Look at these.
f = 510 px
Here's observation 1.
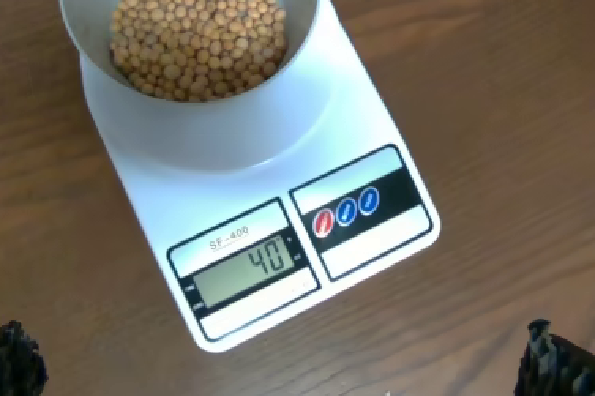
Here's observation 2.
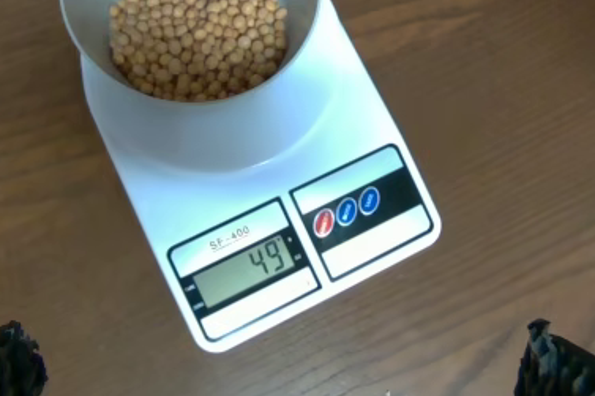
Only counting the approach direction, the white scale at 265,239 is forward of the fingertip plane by 0.17 metres.
